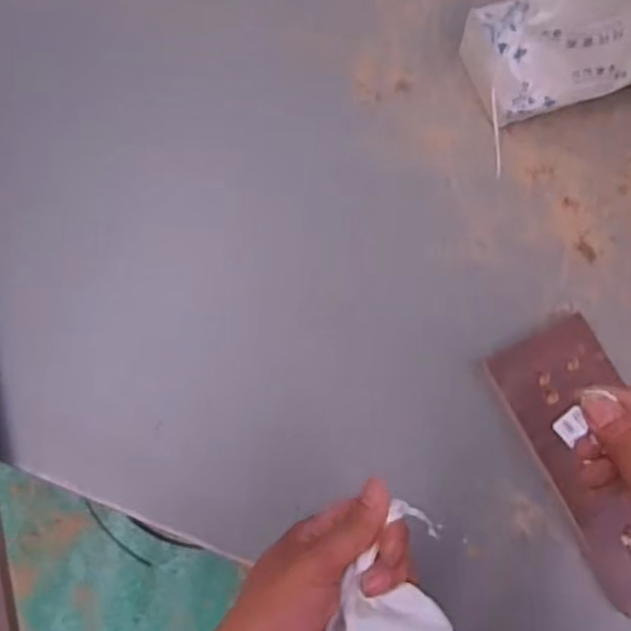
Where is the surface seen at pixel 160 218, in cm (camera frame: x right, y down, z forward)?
(-14.0, -8.9, 66.3)

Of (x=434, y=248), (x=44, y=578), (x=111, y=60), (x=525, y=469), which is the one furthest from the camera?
(x=44, y=578)

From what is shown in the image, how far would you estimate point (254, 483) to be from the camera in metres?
0.61

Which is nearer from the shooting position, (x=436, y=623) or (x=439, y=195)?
(x=436, y=623)

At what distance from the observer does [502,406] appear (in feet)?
1.92

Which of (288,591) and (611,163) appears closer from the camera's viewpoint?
(288,591)

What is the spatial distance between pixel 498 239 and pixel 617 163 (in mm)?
132

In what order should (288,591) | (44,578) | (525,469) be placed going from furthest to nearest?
1. (44,578)
2. (525,469)
3. (288,591)

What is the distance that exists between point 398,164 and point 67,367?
0.34 m

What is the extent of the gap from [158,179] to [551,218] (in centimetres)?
35.5

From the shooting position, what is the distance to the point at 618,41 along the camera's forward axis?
2.015 feet

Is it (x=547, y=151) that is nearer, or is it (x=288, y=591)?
(x=288, y=591)

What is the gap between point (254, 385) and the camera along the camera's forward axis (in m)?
0.63

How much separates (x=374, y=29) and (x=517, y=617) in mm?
523

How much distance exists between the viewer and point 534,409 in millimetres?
589

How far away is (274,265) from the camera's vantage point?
65.5 centimetres

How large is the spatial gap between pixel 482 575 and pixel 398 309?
8.77 inches

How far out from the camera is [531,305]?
2.041 ft

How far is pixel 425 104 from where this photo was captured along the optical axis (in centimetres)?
67.2

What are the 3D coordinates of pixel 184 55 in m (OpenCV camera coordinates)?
(-0.129, -0.259, 0.721)

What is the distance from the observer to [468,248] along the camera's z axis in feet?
2.09

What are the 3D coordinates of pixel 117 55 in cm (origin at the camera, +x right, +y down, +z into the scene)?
(-19.6, -25.9, 72.0)

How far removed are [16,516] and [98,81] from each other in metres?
1.04
